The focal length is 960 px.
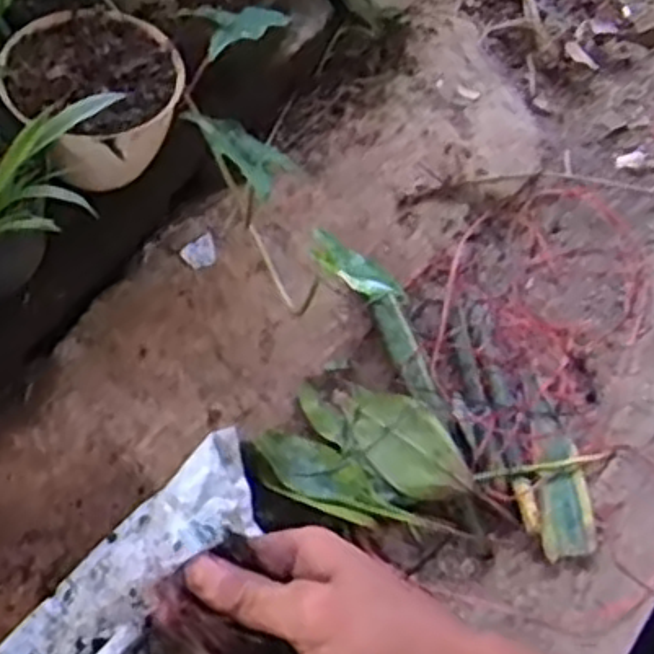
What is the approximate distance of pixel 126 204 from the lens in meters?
0.88

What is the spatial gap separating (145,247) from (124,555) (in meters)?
0.32

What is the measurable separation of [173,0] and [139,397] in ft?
1.21

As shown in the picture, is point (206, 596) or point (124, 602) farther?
point (124, 602)

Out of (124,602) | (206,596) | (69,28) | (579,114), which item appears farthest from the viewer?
(579,114)

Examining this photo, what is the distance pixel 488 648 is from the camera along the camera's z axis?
1.347ft

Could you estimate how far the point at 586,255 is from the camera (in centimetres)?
101.0

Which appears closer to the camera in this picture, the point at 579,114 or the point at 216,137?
the point at 216,137

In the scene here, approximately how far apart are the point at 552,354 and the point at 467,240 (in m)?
0.14

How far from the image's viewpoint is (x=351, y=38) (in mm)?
1031

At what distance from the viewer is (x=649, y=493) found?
2.675ft

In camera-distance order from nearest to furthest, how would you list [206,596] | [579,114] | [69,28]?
[206,596] → [69,28] → [579,114]

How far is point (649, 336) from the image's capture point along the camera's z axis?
0.94m

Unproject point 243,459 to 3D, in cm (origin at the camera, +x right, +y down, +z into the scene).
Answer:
(-7.0, 11.1, 82.2)

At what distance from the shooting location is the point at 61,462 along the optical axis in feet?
2.60

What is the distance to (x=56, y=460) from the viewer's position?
792 mm

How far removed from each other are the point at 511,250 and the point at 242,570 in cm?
64.3

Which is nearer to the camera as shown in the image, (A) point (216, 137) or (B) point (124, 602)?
(B) point (124, 602)

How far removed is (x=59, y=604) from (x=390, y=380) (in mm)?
339

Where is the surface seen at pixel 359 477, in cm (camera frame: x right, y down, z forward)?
(2.8, 12.8, 83.7)

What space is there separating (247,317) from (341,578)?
0.49 meters

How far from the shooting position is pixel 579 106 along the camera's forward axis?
1.11 m

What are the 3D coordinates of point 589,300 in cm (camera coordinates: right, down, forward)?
(26.8, -2.7, 98.0)
